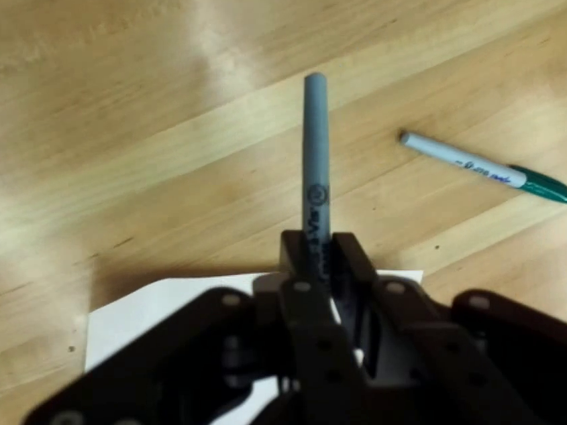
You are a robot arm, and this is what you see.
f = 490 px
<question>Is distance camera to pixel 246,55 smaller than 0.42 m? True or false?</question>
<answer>True</answer>
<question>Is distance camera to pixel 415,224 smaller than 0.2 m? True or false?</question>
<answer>False</answer>
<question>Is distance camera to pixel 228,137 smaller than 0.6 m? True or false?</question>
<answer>True</answer>
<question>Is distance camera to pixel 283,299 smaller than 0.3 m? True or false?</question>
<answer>True</answer>
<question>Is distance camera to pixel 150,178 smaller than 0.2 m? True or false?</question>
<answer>False</answer>
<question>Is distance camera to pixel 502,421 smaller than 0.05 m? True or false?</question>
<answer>False</answer>
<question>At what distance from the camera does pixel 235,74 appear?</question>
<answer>From the look of it, pixel 235,74 is 0.254 m from the camera.</answer>
